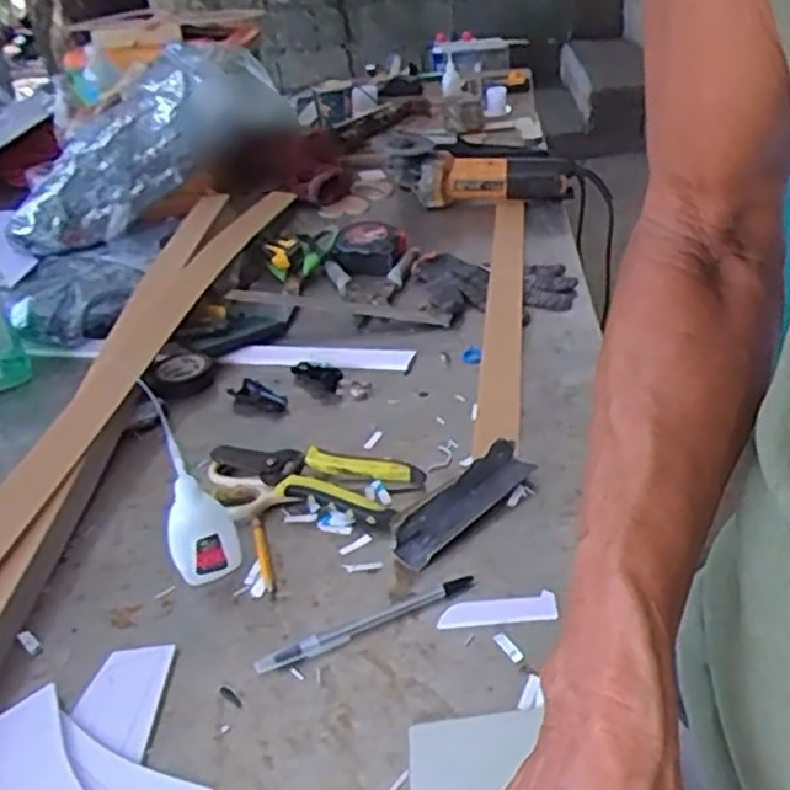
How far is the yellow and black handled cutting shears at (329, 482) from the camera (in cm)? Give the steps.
Opposite edges: (207, 471), (423, 488)
True size across the view ~ 17.4 cm
Size in the image = sqrt((423 - 207)**2 + (488 - 471)**2) = 217 px
Focal length ~ 840 px
Distance = focal length * true size / size in the image = 840 * 17.4 / 217 = 67.4 cm
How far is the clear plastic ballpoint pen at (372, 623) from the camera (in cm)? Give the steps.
Opposite edges: (254, 670), (473, 582)
True size across the view ~ 15.5 cm
Size in the image = sqrt((473 - 254)**2 + (670 - 582)**2) = 236 px
Distance = focal length * true size / size in the image = 840 * 15.5 / 236 = 55.2 cm
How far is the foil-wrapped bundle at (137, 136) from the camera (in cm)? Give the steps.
Opposite edges: (7, 233), (270, 76)
True size across the view ~ 40.7 cm
Size in the image = sqrt((270 - 7)**2 + (233 - 76)**2) = 306 px
Distance = focal length * true size / size in the image = 840 * 40.7 / 306 = 111.7 cm
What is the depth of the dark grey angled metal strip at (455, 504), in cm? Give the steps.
Opposite edges: (396, 558), (515, 456)
True size across the view ~ 11.8 cm
Size in the image = sqrt((515 - 396)**2 + (558 - 456)**2) = 157 px
Distance = focal length * true size / size in the image = 840 * 11.8 / 157 = 63.1 cm
